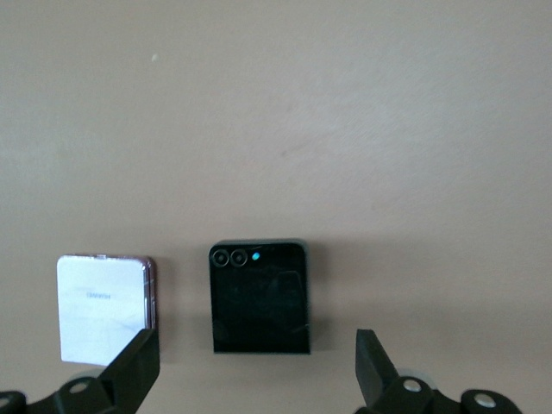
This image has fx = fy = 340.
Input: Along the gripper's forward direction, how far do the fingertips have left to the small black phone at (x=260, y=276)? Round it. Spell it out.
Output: seven centimetres
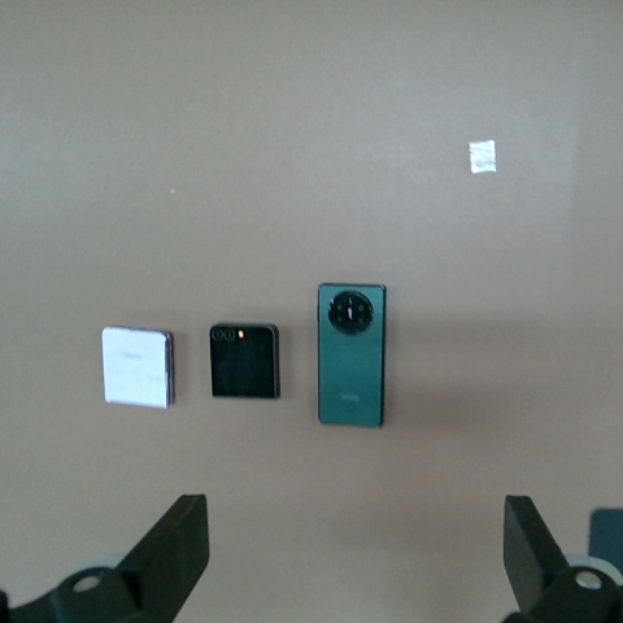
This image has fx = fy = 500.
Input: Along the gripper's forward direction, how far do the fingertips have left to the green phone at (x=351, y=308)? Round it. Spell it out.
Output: thirty-seven centimetres
